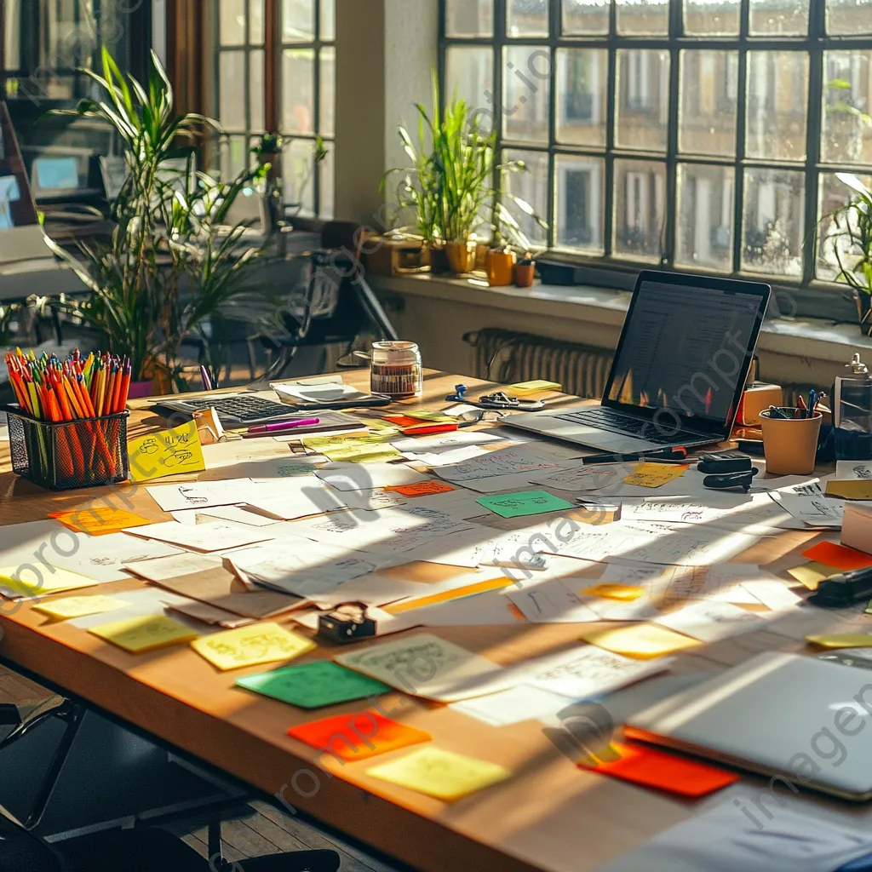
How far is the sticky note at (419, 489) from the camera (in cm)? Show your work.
Opposite edges: (385, 491), (448, 483)
True size ≈ 10.2 cm
Apparent size = sqrt((448 - 385)^2 + (491 - 483)^2) = 64 px
Focal length ≈ 1270 px
Distance = focal length * true size / apparent size = 1270 * 10.2 / 64 = 202.4 cm
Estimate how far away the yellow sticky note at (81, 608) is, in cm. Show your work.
Opposite edges: (44, 615), (124, 600)
True size ≈ 9.7 cm
Apparent size = sqrt((124 - 44)^2 + (615 - 600)^2) = 81 px
Distance = focal length * true size / apparent size = 1270 * 9.7 / 81 = 152.1 cm
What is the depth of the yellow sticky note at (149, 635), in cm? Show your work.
Opposite edges: (87, 631), (198, 635)
True size ≈ 12.3 cm
Apparent size = sqrt((198 - 87)^2 + (635 - 631)^2) = 111 px
Distance = focal length * true size / apparent size = 1270 * 12.3 / 111 = 140.7 cm
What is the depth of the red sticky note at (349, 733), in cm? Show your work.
Opposite edges: (287, 734), (430, 739)
True size ≈ 13.1 cm
Apparent size = sqrt((430 - 287)^2 + (739 - 734)^2) = 143 px
Distance = focal length * true size / apparent size = 1270 * 13.1 / 143 = 116.3 cm
